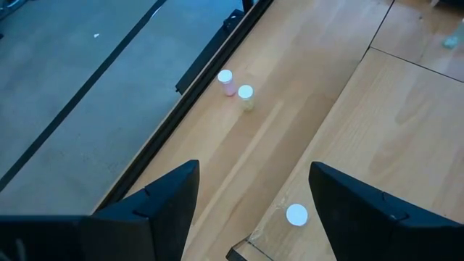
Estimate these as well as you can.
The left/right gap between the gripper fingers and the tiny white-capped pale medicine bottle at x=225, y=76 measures 1 in left.
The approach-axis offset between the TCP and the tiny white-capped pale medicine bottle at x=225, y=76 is 14 in.
